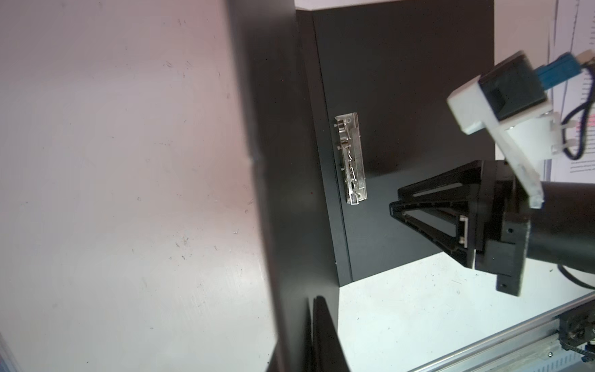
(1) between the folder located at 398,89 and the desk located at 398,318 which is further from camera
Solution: desk
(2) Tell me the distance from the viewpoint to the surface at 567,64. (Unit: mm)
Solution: 130
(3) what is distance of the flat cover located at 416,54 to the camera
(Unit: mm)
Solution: 264
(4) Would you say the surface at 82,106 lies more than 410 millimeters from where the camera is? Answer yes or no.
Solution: no
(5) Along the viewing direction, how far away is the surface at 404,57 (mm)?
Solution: 262
